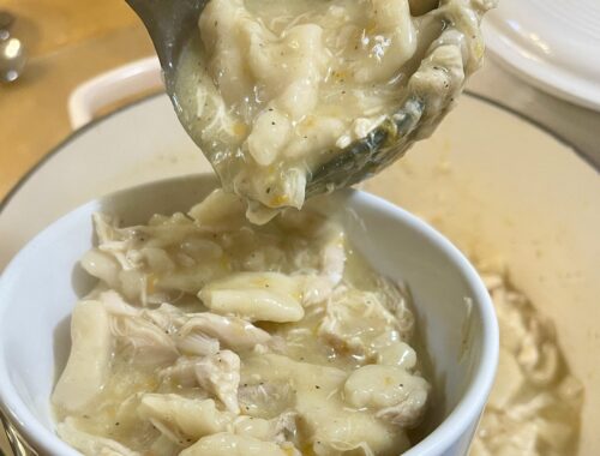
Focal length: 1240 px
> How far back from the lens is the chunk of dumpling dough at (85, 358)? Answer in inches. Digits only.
12.5
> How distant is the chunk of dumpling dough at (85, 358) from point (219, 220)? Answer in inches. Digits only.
2.2
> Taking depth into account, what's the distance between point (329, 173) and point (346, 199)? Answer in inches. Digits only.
1.5
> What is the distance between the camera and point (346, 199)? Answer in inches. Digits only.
14.1
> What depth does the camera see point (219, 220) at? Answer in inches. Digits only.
13.7
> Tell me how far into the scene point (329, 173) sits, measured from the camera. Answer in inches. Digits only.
12.7
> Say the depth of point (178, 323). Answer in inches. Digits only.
13.0
